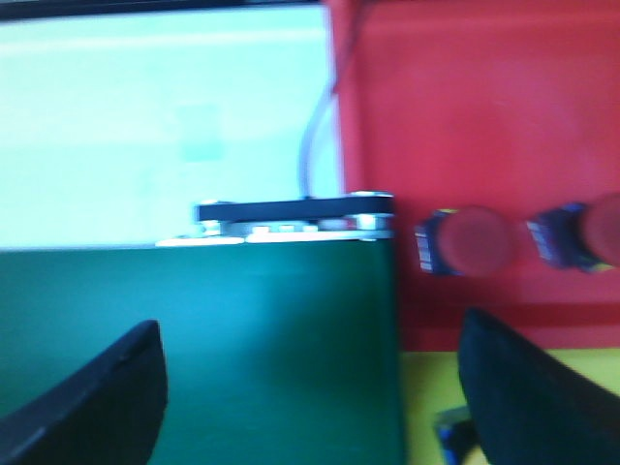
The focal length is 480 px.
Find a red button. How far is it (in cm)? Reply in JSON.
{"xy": [475, 236], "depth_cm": 24.8}
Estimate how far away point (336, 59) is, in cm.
31.3
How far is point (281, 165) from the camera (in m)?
0.333
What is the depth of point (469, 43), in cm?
33.4
